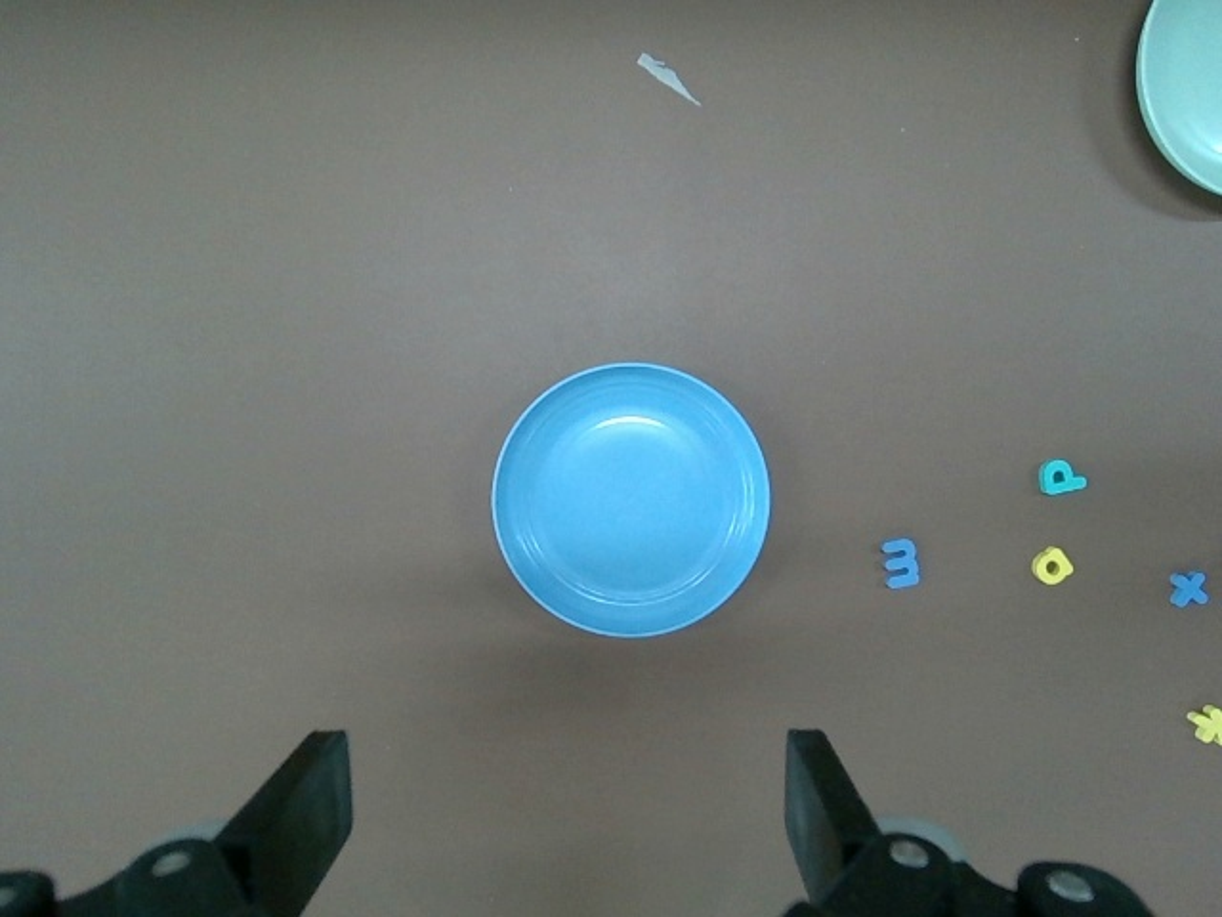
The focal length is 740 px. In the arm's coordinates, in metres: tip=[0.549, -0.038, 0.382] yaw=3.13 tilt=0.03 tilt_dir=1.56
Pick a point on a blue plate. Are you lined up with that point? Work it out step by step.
Blue plate: at (632, 499)
Going straight down, the gripper lands at: (603, 488)
Offset right in the picture ≈ 0.021 m
Offset up in the picture ≈ -0.009 m
Picture right, in the arm's axes = (cos(yaw), sin(yaw)) = (cos(3.13), sin(3.13)) = (-1.000, 0.012)
Picture up, in the arm's axes = (-sin(yaw), cos(yaw)) = (-0.012, -1.000)
Move = offset right · picture right + offset up · picture up = 0.021 · (-1.000, 0.012) + (-0.009) · (-0.012, -1.000) = (-0.021, 0.009) m
Target = tip + move = (0.549, -0.038) + (-0.021, 0.009) = (0.528, -0.029) m
Length of the move = √((-0.021)² + 0.009²) = 0.023 m
Lined up (within 0.02 m)? 0.023 ≥ 0.02, so no
